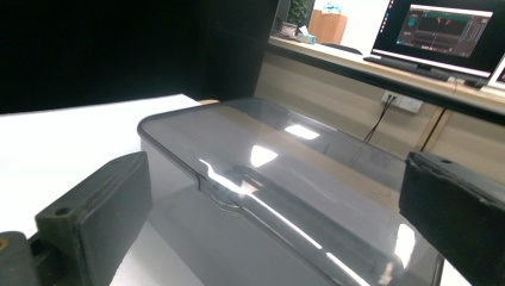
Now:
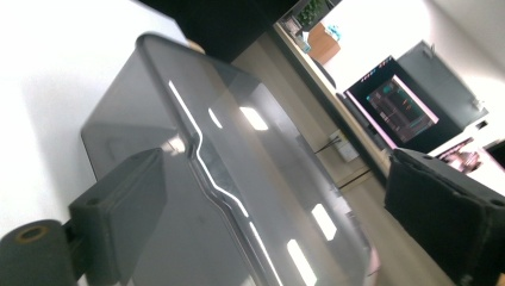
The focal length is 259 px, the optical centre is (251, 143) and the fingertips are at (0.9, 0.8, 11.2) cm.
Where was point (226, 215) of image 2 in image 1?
[244, 216]
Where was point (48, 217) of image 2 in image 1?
out of view
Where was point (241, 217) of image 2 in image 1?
[262, 213]
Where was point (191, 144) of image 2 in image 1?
[198, 178]
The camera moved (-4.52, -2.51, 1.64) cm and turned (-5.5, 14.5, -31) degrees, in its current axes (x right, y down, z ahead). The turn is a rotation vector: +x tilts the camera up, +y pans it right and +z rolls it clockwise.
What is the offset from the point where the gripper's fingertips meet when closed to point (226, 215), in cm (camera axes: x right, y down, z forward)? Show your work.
Same point in image 1: (244, 216)
Lens distortion: small
Corrected for the turn = (244, 216) rotated by (5.5, -14.5, 31) degrees = (148, 162)
Parallax in x = 148 − 226 = -78 px
Pixels from centre = 148 − 251 = -103 px
Depth = (focal length × move right − pixels from centre × move ahead) ÷ parallax = (259 × (-4.52) − (-103) × 1.64) ÷ (-78) = (-1170.68 − (-168.92)) ÷ (-78) = -1001.76 ÷ (-78) = 12.8 cm
Right of the camera = (x − centre x) × depth ÷ focal length = (226 − 251) × 12.8 ÷ 259 = -1.2 cm
Down from the camera = (y − centre y) × depth ÷ focal length = (215 − 143) × 12.8 ÷ 259 = 3.6 cm
From the fingertips = (right, down, depth) − fingertips = (-1.2, 3.6, 12.8) − (0.9, 0.8, 11.2) = (-2.1, 2.8, 1.6) cm
If I closed now, would that point be between the fingertips? no
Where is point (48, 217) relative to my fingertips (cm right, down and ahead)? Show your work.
Same point in image 1: out of view, so can't triangulate
Depth by eye ≈ 15.9 cm
Right of the camera = (x − centre x) × depth ÷ focal length = (48 − 251) × 15.9 ÷ 259 = -12.5 cm
Down from the camera = (y − centre y) × depth ÷ focal length = (217 − 143) × 15.9 ÷ 259 = 4.5 cm
From the fingertips = (right, down, depth) − fingertips = (-12.5, 4.5, 15.9) − (0.9, 0.8, 11.2) = (-13.4, 3.7, 4.7) cm
If I closed now, would that point be between the fingertips? no
